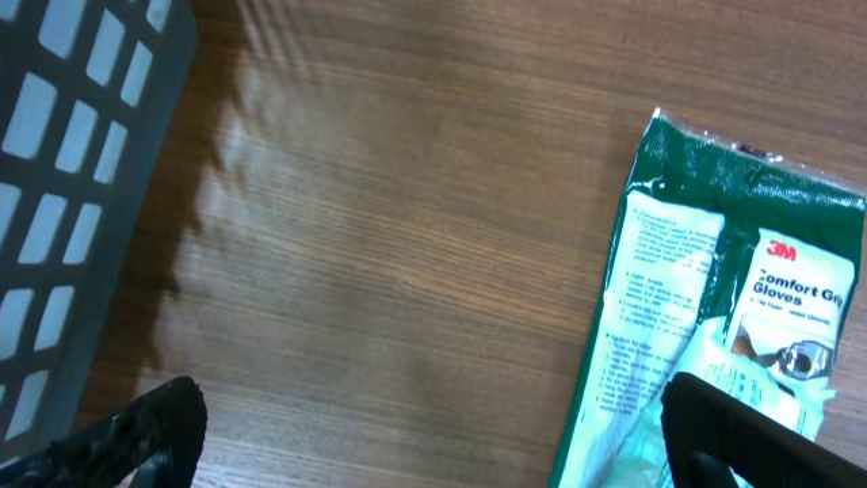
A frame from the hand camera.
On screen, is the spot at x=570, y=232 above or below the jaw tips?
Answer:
above
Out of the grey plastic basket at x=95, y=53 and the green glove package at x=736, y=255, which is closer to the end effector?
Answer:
grey plastic basket
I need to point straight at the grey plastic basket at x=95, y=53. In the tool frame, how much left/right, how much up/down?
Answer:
5.0 inches to the left, 2.5 inches up
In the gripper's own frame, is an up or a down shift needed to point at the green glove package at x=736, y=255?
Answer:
down
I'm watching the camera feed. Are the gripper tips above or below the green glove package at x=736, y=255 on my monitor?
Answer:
below
